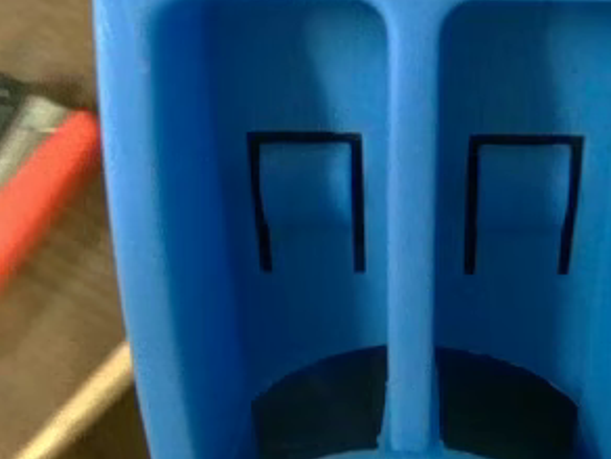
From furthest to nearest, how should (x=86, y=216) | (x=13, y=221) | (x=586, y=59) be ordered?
(x=86, y=216) → (x=13, y=221) → (x=586, y=59)

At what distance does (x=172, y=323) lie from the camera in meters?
0.064

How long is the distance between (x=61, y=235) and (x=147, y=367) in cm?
21.2

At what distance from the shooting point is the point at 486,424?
0.244 ft

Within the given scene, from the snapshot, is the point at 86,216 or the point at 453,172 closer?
the point at 453,172

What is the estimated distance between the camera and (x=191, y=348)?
67mm

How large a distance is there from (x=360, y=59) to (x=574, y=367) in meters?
0.041

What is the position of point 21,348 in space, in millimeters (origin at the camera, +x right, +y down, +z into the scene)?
(-101, 43, 265)

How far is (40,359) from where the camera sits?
26.4 centimetres

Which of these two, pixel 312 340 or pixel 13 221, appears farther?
pixel 13 221

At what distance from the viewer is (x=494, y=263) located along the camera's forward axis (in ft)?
0.228

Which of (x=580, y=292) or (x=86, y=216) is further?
(x=86, y=216)

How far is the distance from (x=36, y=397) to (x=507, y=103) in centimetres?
24.4

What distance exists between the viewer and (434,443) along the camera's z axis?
6.4 cm

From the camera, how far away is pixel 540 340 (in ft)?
0.236

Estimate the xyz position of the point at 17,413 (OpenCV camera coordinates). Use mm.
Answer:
(-102, 66, 265)

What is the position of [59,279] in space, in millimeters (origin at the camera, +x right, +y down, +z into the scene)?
(-88, 18, 265)

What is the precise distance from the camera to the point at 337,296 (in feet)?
0.235

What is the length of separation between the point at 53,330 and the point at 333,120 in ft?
0.740

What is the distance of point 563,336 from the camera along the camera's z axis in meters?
0.071

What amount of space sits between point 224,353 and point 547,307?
3.4cm

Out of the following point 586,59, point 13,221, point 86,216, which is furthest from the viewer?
point 86,216
